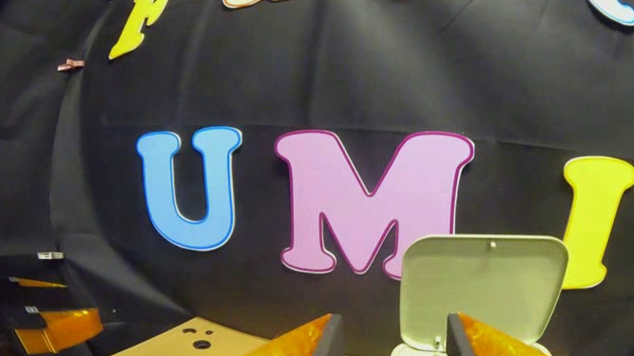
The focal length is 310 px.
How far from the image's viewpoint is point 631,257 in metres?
0.327

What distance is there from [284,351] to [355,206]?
419 mm

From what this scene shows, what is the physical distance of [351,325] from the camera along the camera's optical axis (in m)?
0.588

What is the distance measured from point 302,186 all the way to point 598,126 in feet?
1.790

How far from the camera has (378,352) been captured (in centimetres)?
58.9

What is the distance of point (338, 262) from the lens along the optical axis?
55.0cm

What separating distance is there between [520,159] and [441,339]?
1.104ft

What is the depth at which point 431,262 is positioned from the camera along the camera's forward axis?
0.967ft

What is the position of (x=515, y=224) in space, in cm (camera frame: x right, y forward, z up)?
(32.5, 42.1, -8.8)

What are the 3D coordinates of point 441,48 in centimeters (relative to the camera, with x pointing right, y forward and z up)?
(19.7, 44.3, 25.4)

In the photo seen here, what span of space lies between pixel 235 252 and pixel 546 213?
0.621m

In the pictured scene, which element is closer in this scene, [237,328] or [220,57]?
[220,57]

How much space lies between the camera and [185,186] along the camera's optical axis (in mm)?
647

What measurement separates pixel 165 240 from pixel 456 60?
789 millimetres

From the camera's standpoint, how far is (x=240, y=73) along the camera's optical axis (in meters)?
0.580

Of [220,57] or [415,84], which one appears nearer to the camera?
[415,84]

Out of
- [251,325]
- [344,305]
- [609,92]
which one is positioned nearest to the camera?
[609,92]

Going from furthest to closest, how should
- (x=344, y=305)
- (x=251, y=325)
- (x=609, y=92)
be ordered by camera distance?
(x=251, y=325) → (x=344, y=305) → (x=609, y=92)

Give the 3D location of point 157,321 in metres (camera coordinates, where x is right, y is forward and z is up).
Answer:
(-0.567, 0.793, -0.505)

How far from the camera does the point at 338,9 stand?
504mm

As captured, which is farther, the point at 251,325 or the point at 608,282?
the point at 251,325

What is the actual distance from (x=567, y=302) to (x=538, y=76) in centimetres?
50.1

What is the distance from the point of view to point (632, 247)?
325mm
